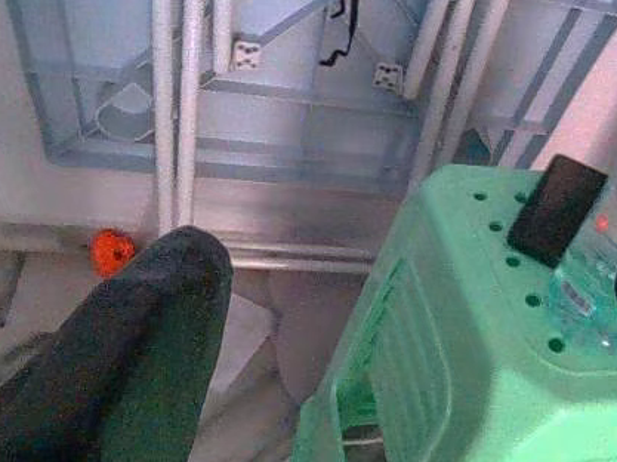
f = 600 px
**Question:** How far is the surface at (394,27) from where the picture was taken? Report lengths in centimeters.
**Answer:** 82.4 centimetres.

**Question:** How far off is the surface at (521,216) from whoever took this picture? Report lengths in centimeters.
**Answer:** 47.5 centimetres.

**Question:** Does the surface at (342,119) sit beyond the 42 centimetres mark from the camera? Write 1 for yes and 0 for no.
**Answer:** 1

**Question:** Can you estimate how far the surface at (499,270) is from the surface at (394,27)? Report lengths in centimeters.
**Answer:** 50.0 centimetres.

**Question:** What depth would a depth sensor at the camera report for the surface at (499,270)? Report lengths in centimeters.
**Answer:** 43.4 centimetres.

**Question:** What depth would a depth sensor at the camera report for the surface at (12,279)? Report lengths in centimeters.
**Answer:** 114.6 centimetres.

